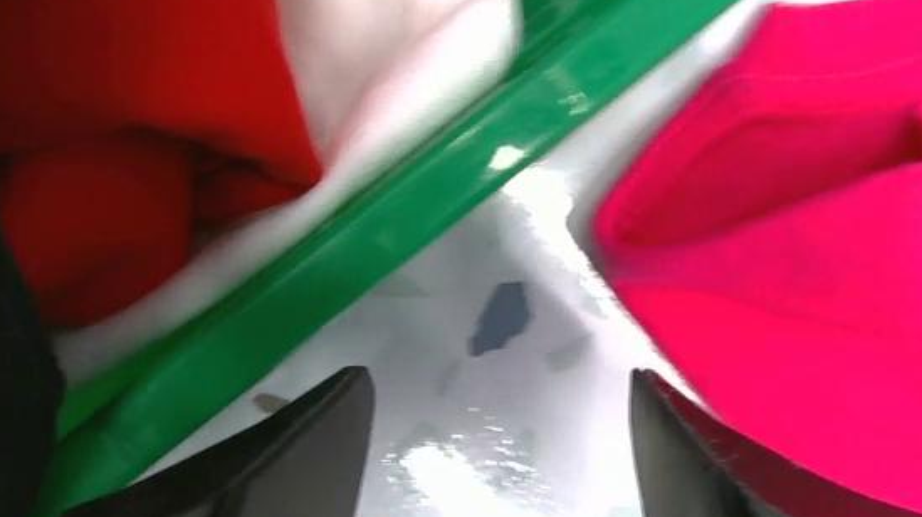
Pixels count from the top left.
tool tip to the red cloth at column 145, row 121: 9.0 centimetres
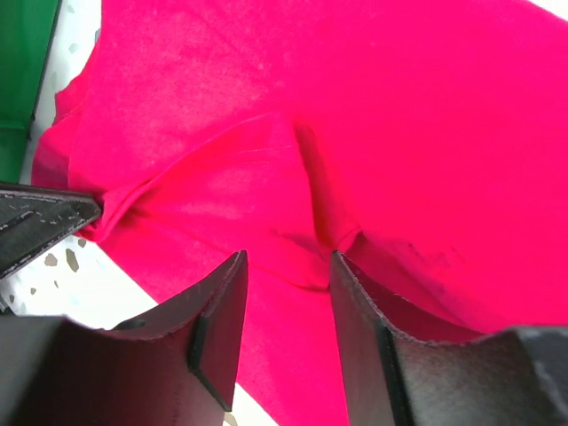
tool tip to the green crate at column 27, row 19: 24.5 centimetres
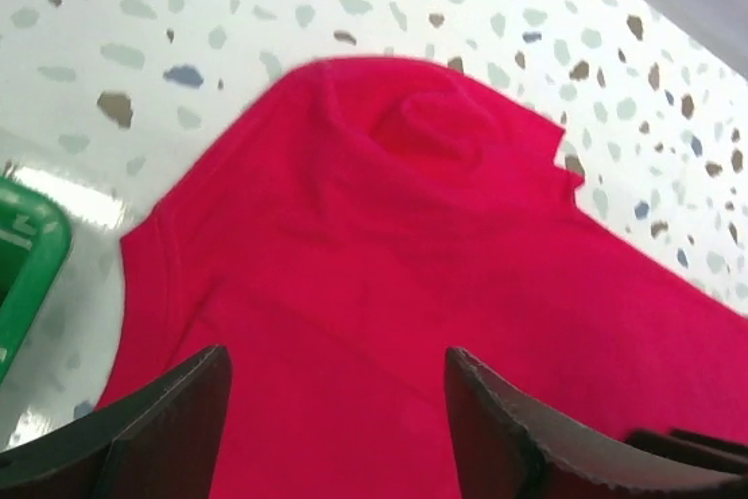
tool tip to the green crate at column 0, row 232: 16.7 centimetres
